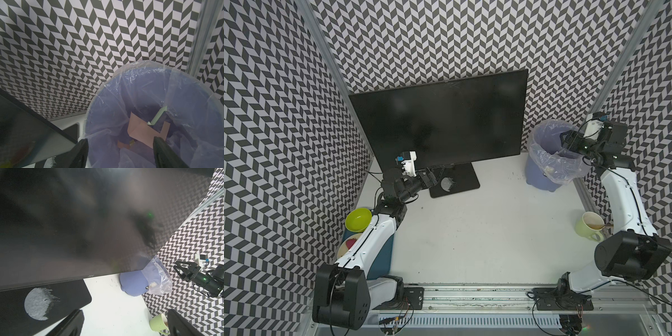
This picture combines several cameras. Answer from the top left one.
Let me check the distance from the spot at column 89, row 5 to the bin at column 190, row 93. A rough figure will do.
30 cm

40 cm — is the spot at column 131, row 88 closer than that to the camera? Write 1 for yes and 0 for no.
1

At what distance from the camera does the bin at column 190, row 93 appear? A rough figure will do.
18 cm

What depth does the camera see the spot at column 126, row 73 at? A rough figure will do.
25 cm

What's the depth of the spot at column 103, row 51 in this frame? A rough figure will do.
34 cm

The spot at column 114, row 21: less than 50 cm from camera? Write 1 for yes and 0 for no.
1

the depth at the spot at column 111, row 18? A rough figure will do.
27 cm

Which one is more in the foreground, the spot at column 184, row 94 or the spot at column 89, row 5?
The spot at column 184, row 94

